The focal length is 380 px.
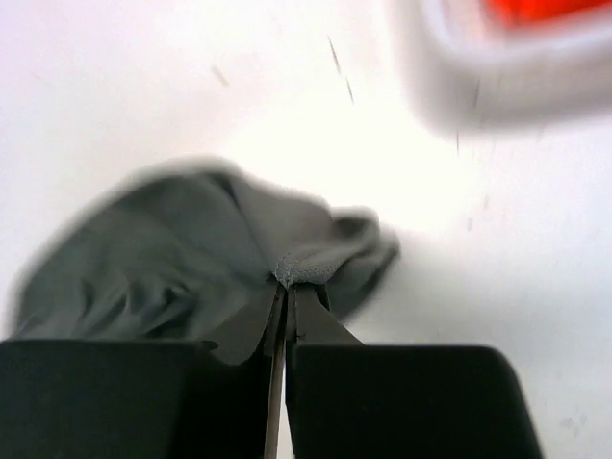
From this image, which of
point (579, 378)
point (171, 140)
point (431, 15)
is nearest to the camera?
point (579, 378)

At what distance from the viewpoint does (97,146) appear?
40.5cm

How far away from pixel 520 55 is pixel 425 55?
7.7cm

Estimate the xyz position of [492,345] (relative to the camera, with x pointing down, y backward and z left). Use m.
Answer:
(0.098, -0.314, -0.157)

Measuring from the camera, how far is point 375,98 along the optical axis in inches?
13.55

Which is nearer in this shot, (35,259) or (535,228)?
(535,228)

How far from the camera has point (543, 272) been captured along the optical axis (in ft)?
1.01

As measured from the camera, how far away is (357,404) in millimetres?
31

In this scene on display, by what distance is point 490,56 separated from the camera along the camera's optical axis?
12.70 inches

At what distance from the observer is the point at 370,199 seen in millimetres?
341

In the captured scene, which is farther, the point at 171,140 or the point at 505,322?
the point at 171,140

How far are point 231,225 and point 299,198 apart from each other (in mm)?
74

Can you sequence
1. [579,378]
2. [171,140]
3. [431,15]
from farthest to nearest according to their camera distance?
1. [171,140]
2. [431,15]
3. [579,378]

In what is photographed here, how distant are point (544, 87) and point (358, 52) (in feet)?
0.53

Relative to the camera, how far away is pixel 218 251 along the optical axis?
1.062 ft

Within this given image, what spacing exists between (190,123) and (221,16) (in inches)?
4.41

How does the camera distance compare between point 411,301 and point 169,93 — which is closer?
point 411,301

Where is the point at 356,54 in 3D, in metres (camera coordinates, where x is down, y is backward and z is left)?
(-0.162, -0.350, -0.047)

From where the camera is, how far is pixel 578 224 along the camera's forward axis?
305mm

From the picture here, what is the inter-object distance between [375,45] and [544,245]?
0.23m

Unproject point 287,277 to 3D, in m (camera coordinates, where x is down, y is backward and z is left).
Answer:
(0.017, -0.129, 0.006)

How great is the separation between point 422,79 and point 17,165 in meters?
0.45

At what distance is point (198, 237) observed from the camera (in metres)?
0.33
